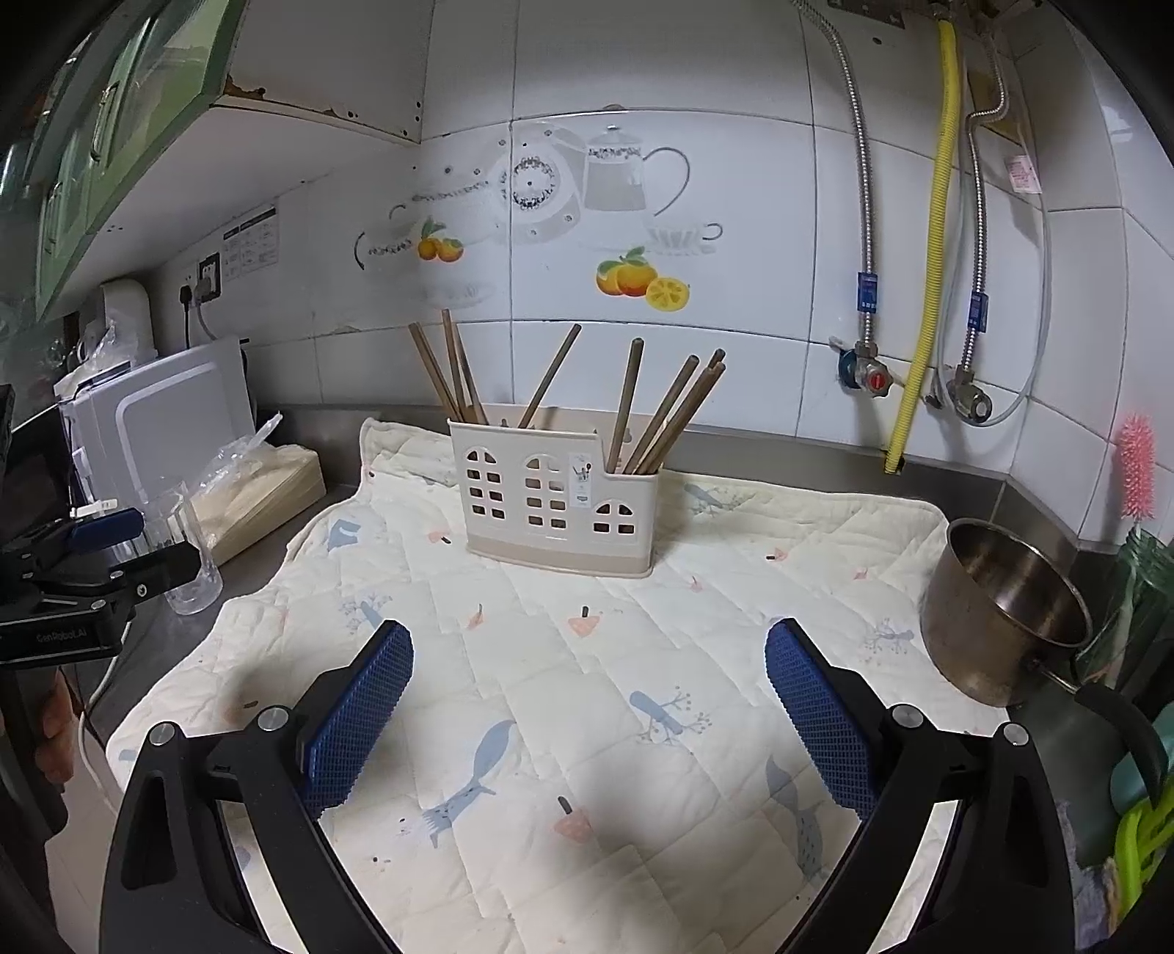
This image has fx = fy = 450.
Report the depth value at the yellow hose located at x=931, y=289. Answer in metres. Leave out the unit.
0.318
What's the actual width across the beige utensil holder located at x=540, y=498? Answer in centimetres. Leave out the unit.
18.5
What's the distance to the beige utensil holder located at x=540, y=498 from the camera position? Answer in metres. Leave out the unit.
0.404
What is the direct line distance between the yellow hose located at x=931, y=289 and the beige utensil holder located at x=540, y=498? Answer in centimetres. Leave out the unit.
45.0
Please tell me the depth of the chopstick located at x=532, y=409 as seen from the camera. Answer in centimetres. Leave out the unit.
41.0
